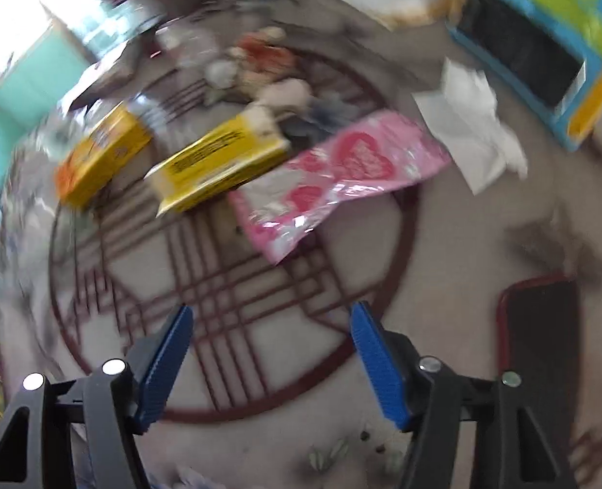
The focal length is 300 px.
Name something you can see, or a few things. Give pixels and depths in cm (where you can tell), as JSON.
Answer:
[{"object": "crumpled white tissue", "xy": [474, 130], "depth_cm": 20.5}, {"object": "torn small yellow carton", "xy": [222, 159], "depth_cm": 23.1}, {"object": "yellow-orange box", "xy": [100, 164], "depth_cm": 27.2}, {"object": "red-cased phone", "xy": [537, 339]}, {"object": "pink heart-print wrapper", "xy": [337, 173], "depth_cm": 22.2}]

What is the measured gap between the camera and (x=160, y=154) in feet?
0.960

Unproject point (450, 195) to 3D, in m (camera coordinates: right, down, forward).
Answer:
(0.121, -0.038, 0.215)

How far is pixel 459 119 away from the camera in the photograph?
0.722 feet

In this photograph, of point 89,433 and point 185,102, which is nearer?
point 89,433

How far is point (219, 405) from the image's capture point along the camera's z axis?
7.83 inches

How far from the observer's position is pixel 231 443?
0.614 ft

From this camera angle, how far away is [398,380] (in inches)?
2.82

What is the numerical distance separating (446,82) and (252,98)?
0.198 meters

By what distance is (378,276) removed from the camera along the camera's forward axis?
0.209 meters

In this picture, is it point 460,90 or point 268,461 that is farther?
point 460,90

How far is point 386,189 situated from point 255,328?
0.139 metres

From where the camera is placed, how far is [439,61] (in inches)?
10.26

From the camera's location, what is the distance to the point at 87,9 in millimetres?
561

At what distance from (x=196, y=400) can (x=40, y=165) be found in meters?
0.501

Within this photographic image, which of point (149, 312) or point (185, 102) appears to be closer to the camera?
point (149, 312)

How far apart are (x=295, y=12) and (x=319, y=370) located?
1.478 feet

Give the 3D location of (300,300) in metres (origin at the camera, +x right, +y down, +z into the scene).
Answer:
(0.000, 0.040, 0.214)
